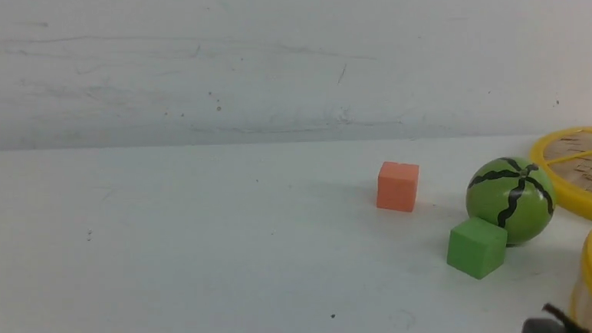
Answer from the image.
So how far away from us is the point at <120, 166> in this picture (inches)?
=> 29.6 inches
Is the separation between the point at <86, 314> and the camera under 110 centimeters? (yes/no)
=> yes
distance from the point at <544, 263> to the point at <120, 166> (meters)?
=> 0.444 meters
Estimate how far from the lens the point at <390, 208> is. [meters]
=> 0.667 meters
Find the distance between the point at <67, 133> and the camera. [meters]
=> 0.814 meters
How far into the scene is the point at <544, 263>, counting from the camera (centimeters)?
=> 58.0 centimeters
